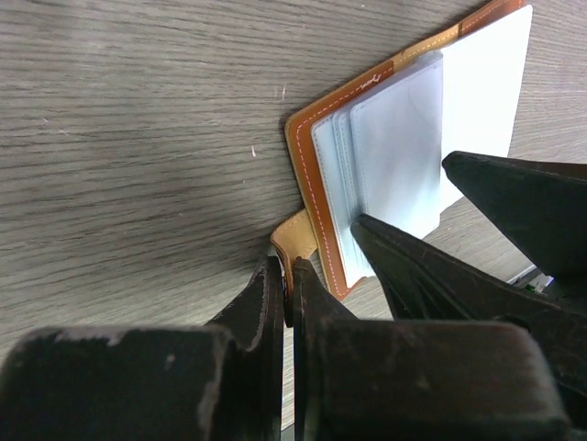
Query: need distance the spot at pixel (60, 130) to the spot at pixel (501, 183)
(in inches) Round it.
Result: 7
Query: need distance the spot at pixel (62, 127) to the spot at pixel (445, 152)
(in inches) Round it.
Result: 7
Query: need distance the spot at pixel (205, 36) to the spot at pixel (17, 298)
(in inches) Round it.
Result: 4
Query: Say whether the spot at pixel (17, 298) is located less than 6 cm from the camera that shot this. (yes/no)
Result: No
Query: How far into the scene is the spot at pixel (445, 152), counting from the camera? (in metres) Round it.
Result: 0.19
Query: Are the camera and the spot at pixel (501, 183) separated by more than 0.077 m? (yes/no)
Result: Yes
